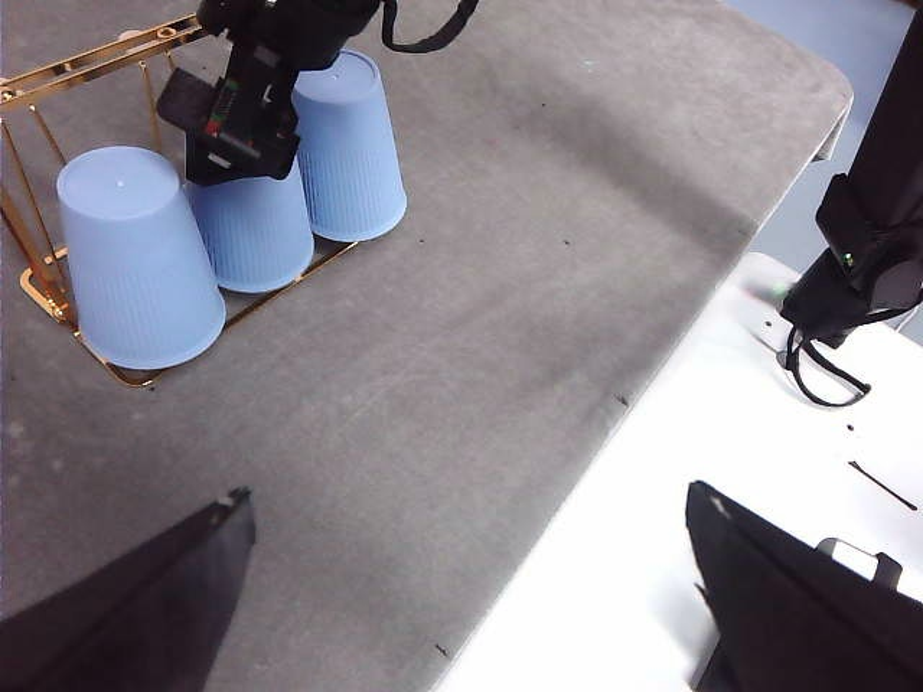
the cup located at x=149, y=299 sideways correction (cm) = 17 to the left
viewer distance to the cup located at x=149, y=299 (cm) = 35
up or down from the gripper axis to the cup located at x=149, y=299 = down
